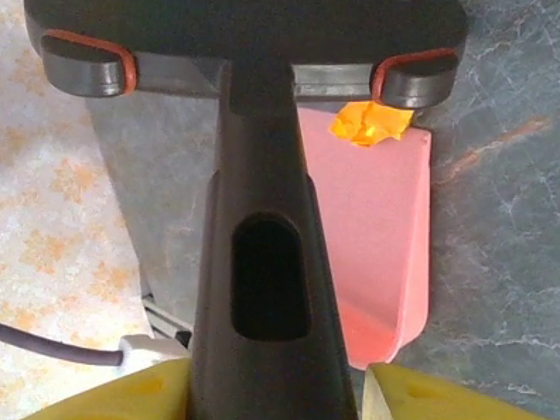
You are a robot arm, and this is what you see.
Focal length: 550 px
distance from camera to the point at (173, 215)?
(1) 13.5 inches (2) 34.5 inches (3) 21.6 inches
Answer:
3
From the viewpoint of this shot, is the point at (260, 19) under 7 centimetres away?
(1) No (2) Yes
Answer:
1
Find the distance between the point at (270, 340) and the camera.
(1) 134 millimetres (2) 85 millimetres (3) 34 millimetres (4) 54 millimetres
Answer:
2
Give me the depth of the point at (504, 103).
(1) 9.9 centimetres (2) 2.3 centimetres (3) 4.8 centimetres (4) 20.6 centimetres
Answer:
4
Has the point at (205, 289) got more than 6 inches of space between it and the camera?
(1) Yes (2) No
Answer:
2
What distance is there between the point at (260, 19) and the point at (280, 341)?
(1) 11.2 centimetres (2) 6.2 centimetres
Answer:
1
